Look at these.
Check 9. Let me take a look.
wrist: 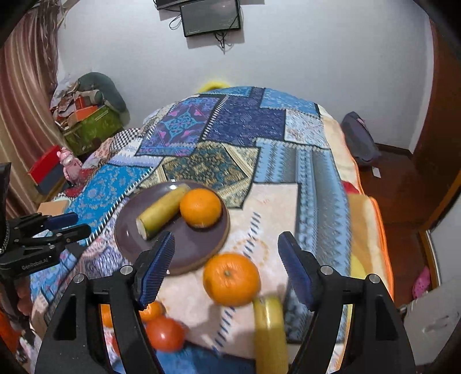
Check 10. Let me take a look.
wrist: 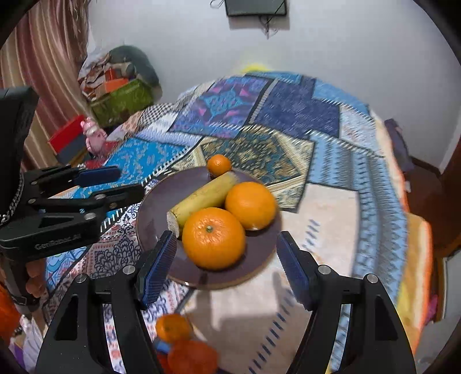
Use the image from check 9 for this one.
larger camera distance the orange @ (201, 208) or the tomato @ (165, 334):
orange
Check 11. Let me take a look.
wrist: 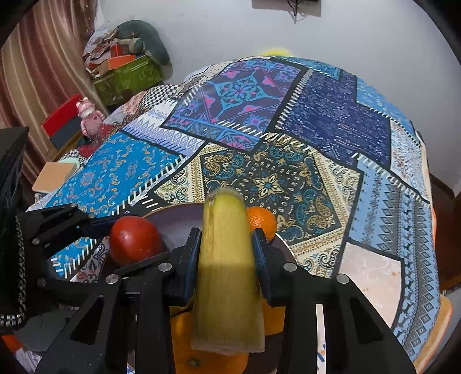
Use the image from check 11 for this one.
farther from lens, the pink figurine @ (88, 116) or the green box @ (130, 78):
green box
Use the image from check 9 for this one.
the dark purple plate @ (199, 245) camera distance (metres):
0.25
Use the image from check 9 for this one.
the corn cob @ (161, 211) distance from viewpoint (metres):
0.26
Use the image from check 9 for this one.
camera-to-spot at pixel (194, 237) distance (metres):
0.27
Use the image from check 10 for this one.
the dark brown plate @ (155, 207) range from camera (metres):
0.24
